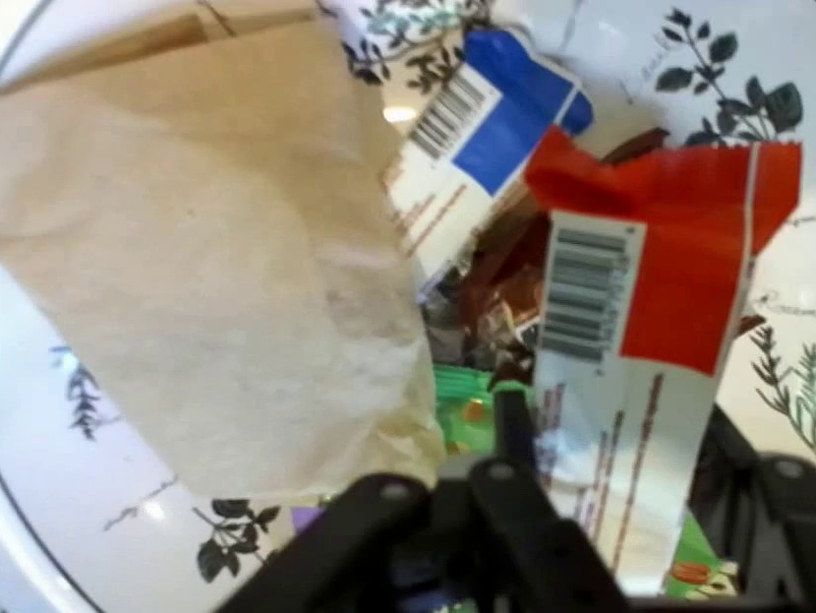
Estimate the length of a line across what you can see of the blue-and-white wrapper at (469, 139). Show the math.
Real span ≈ 6.6 cm
Endpoints: (397, 214), (547, 61)
Span in pixels = √((547 - 397)² + (214 - 61)²) = 214 px
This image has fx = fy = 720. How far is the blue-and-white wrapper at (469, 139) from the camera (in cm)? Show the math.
Depth = focal length · real span / span in pixels = 720 · 6.6 / 214 = 22.2 cm
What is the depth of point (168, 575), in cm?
29.3
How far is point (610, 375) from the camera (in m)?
0.149
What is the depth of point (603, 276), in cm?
14.2
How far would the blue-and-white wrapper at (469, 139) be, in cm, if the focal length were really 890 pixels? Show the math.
Depth = focal length · real span / span in pixels = 890 · 6.6 / 214 = 27.4 cm
